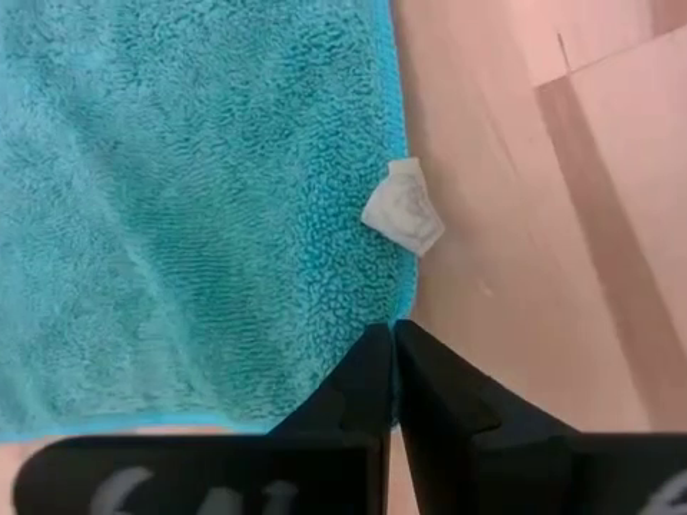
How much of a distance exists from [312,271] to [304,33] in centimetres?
6.7

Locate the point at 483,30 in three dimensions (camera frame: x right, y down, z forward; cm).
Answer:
(3.9, -6.3, 12.8)

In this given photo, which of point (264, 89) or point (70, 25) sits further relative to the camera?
point (70, 25)

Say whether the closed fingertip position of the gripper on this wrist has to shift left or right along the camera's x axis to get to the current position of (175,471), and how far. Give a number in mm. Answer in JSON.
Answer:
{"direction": "left", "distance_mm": 24}

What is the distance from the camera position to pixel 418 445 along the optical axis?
3.20 inches

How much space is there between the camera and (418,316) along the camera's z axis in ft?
0.457

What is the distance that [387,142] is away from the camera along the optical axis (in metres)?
0.127

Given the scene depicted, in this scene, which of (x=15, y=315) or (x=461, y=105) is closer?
(x=461, y=105)

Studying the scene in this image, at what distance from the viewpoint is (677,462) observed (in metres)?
0.034

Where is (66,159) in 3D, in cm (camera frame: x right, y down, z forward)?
(-10.1, -3.6, 16.8)

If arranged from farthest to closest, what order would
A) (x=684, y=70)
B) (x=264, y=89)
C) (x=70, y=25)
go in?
(x=70, y=25) > (x=264, y=89) > (x=684, y=70)

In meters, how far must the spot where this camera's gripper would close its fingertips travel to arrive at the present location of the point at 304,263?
0.038

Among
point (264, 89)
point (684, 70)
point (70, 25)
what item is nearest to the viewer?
point (684, 70)

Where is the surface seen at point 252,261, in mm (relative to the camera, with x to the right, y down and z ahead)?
(-28, 1, 142)

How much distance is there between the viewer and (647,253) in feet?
0.381

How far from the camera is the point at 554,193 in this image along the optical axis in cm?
12.3

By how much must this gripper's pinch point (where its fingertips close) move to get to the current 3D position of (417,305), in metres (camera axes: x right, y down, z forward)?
(0.011, -0.006, 0.030)

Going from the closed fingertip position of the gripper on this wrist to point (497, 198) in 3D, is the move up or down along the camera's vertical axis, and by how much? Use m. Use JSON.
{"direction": "up", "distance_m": 0.037}

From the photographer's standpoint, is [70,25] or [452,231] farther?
[70,25]

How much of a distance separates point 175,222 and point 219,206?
0.018 metres

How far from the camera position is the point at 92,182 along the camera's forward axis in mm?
163

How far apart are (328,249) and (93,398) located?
0.375 ft

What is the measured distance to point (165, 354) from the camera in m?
0.158

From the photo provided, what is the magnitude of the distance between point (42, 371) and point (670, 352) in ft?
0.709

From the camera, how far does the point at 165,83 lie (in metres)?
0.150

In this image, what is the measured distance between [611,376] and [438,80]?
94mm

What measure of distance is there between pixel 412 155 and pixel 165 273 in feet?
0.291
